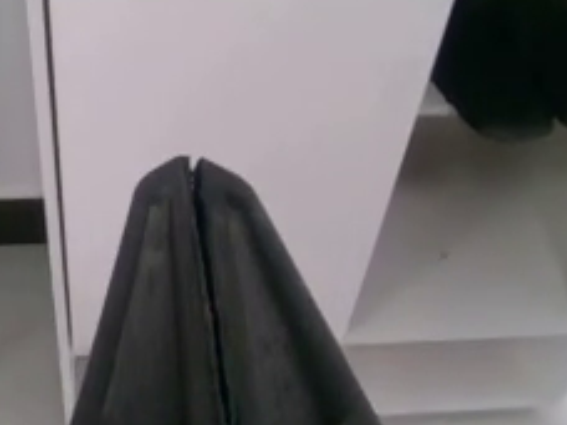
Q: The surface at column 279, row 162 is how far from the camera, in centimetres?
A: Roughly 56.3 cm.
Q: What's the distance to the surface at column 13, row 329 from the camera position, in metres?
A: Around 0.831 m.
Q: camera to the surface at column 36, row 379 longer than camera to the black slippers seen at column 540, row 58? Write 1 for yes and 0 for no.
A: 1
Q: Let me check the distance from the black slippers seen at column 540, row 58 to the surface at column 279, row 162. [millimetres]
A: They're about 241 mm apart.
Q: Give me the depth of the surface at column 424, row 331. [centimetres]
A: Somewhere near 75.2 cm.
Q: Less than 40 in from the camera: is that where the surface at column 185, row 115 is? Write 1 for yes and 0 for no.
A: 1
